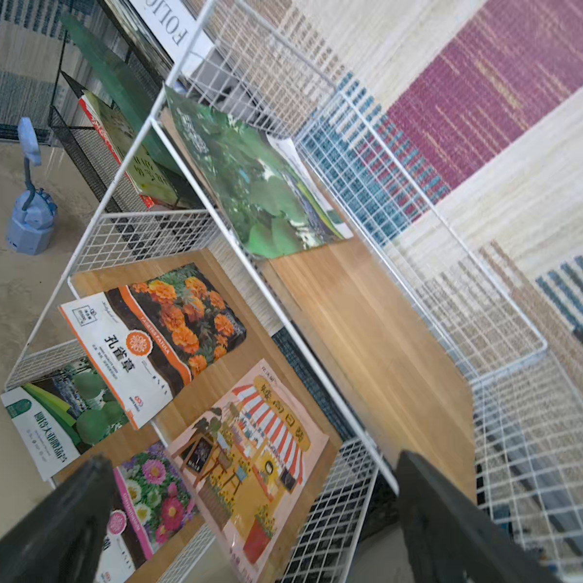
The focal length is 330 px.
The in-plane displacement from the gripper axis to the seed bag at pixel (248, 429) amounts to 1 centimeter left and 17 centimeters down.
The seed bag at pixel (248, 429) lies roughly 24 centimeters from the fingertips.
